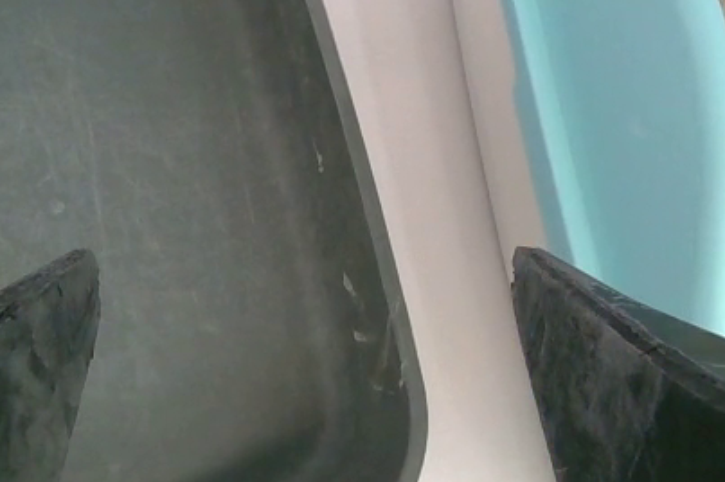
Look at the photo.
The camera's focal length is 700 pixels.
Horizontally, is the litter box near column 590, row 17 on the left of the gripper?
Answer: no
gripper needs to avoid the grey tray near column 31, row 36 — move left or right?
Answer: right
